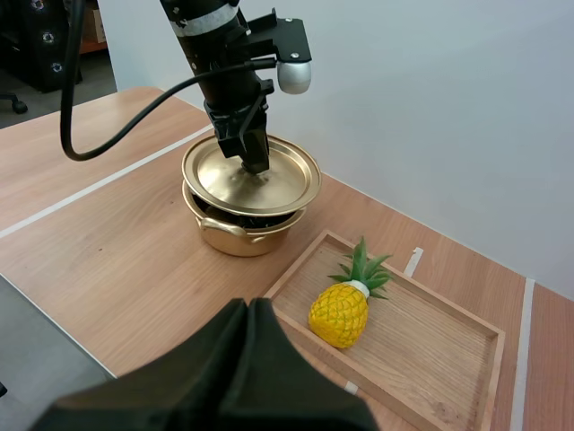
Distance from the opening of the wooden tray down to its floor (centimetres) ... 1.6
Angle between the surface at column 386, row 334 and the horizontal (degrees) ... 1
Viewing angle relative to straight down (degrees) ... 47
